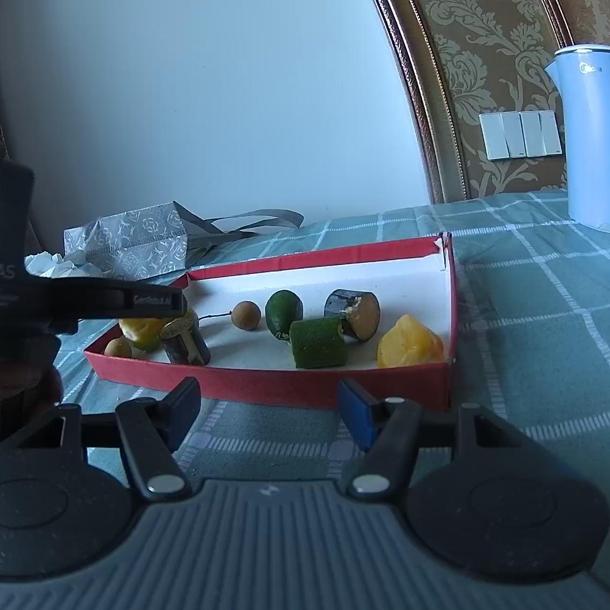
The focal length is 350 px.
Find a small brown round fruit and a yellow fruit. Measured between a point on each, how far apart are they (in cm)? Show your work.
Small brown round fruit: at (246, 314), depth ≈ 30.7 cm
Yellow fruit: at (410, 344), depth ≈ 18.3 cm
Offset in the image plane ≈ 9.9 cm
Depth offset = 30.7 − 18.3 = 12.4 cm
Distance = √(offset in the image plane² + depth offset²) = √(9.9² + 12.4²) = 15.9 cm
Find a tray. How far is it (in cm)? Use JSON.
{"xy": [410, 276], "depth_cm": 31.2}
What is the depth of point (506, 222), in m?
0.37
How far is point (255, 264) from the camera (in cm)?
39.5
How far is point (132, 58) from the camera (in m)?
0.71
